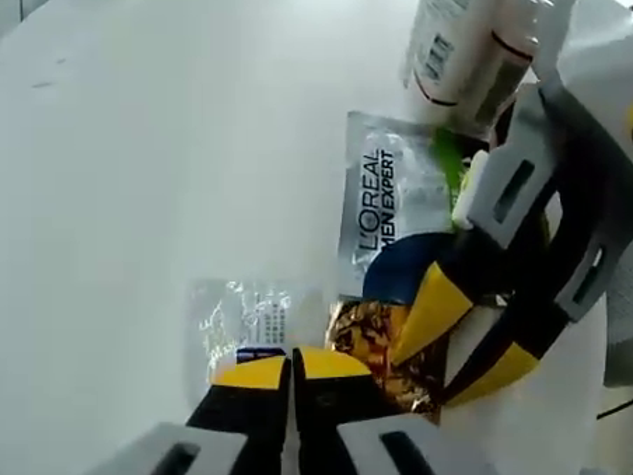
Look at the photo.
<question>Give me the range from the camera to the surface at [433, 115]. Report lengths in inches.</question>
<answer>6.7 in</answer>
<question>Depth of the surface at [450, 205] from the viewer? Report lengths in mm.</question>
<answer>160 mm</answer>
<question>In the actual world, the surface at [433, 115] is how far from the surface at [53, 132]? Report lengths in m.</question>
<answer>0.300 m</answer>
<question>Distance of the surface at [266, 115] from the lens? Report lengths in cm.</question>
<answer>18.1 cm</answer>
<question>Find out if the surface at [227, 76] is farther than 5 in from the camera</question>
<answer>yes</answer>
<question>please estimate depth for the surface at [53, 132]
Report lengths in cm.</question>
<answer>16.5 cm</answer>
